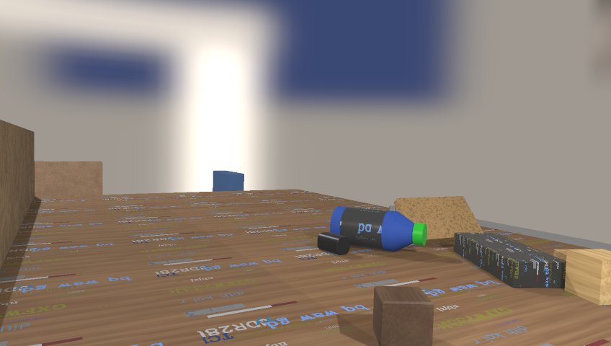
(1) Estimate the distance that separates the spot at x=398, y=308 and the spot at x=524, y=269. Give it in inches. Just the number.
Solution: 8.8
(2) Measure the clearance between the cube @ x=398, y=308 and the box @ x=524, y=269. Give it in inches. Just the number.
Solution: 6.8
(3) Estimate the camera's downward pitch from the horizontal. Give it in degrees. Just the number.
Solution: 3
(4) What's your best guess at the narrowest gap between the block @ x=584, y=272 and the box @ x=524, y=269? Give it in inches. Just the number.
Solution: 0.2
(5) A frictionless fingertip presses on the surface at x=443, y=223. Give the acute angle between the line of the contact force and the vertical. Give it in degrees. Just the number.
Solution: 48
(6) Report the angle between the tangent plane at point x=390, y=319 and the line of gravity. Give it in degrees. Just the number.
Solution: 0
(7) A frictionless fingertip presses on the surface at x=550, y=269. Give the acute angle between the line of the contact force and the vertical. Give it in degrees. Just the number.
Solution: 90
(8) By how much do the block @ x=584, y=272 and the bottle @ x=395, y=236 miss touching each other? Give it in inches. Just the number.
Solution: 6.7
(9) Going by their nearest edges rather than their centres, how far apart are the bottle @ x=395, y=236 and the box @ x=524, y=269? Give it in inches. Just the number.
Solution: 1.7
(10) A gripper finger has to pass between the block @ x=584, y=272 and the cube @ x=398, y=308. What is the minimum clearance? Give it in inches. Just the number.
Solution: 7.9
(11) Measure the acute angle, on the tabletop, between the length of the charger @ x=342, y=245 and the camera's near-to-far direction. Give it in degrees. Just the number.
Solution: 39
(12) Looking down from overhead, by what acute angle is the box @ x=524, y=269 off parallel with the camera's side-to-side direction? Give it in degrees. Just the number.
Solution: 87
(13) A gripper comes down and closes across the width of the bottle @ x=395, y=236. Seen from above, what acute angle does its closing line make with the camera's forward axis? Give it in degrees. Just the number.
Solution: 28
